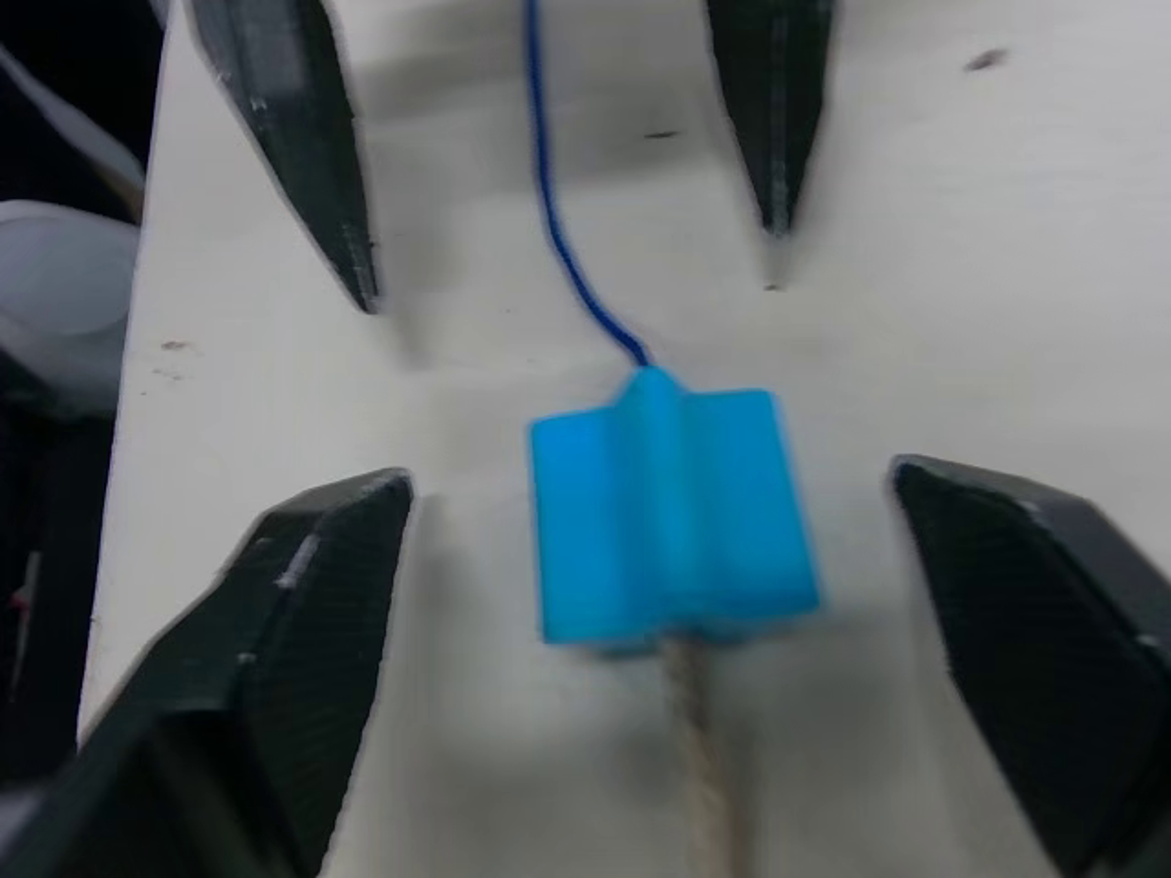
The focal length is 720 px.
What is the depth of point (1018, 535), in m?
0.071
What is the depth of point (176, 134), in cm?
14.3
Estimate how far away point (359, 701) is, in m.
0.081
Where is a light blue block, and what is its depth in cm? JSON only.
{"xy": [668, 507], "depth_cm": 8.2}
